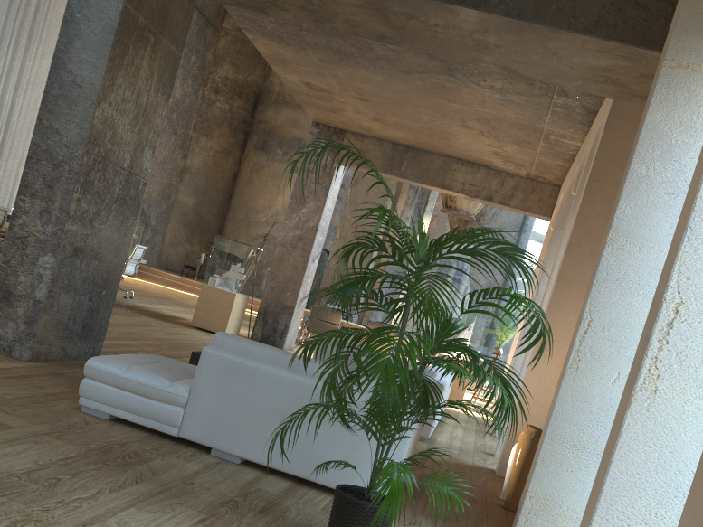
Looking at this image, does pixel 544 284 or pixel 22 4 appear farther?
pixel 22 4

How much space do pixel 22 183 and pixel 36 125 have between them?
0.44 meters

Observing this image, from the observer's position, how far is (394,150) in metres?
13.5

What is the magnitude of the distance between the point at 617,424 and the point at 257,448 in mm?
2727

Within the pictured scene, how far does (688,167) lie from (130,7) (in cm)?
416

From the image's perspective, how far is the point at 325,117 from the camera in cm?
1317

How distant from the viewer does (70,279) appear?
20.5 ft

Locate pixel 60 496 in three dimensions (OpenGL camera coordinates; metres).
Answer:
(-1.22, -0.97, -3.23)

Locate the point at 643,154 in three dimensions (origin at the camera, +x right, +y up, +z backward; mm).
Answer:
(1518, 561, -4228)

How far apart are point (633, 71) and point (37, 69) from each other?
54.2 feet

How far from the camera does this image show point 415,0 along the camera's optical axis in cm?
580

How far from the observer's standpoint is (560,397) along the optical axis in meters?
4.17

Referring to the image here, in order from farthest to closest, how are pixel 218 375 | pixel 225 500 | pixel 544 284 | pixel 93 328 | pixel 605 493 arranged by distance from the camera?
pixel 544 284
pixel 93 328
pixel 218 375
pixel 225 500
pixel 605 493

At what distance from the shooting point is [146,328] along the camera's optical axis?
1066 centimetres

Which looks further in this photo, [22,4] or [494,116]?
[22,4]

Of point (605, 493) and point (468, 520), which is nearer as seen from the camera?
point (605, 493)

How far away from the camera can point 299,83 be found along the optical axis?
455 inches

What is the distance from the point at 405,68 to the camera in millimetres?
9406

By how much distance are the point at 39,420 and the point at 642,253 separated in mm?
3385

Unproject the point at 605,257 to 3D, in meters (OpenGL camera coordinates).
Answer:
(1.33, 0.03, -4.20)

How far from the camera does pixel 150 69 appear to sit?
669 centimetres

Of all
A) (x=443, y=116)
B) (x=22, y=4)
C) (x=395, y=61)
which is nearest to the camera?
(x=395, y=61)

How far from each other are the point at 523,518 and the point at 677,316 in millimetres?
2214
